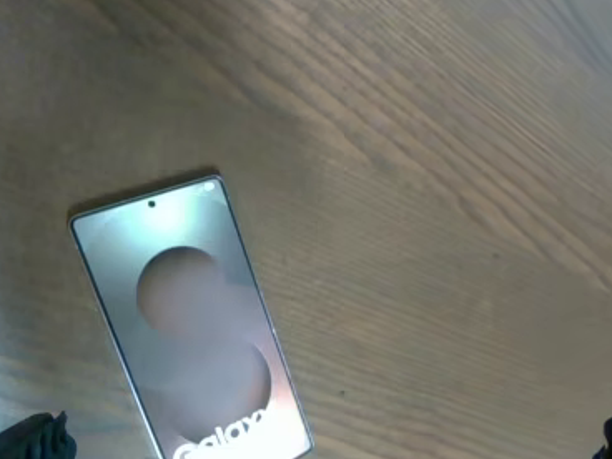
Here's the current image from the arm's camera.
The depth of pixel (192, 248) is 28.1 cm.
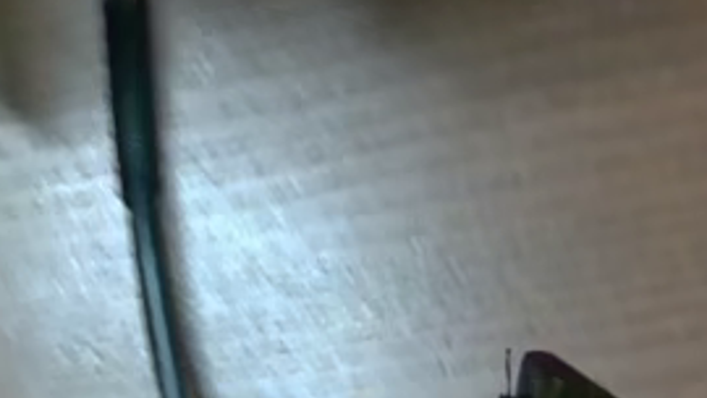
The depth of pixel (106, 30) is 11.6 cm.
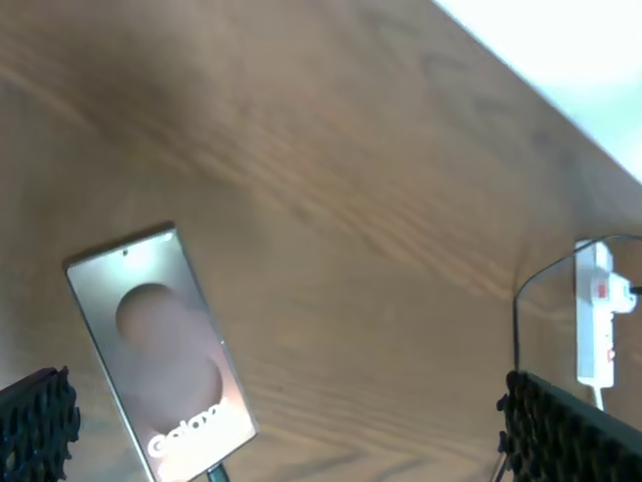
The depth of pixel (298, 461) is 34.2 cm.
